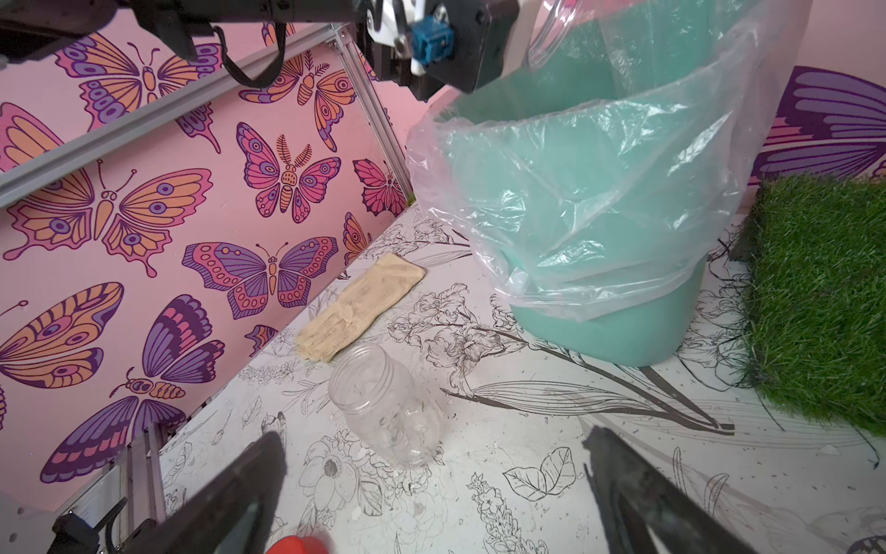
- What's the remaining forward stroke to the jar @ (x=392, y=412)?
- 13.9 centimeters
